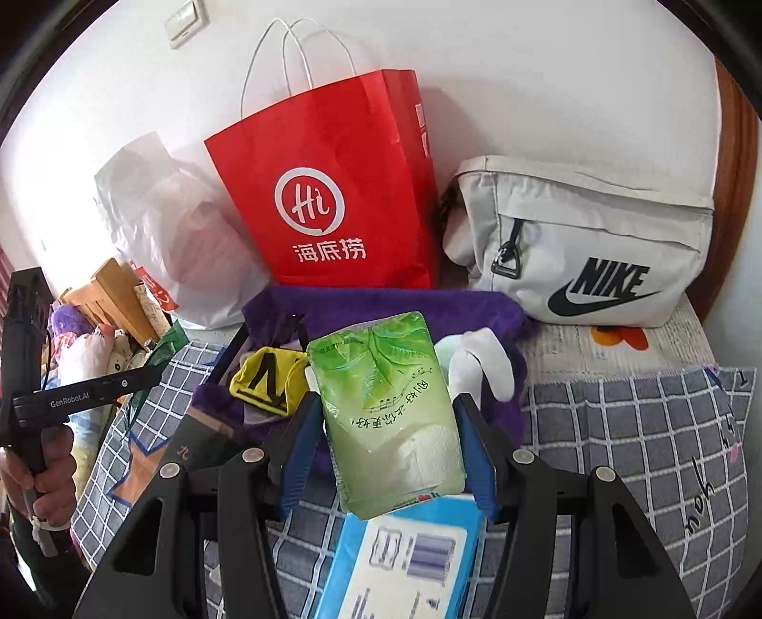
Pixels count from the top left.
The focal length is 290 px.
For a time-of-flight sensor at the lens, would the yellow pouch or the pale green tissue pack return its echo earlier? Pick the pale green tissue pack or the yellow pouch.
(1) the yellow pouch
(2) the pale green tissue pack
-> 2
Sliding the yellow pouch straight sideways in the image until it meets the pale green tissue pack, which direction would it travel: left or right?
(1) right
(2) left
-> 1
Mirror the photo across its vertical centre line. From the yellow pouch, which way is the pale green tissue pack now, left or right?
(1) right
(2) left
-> 2
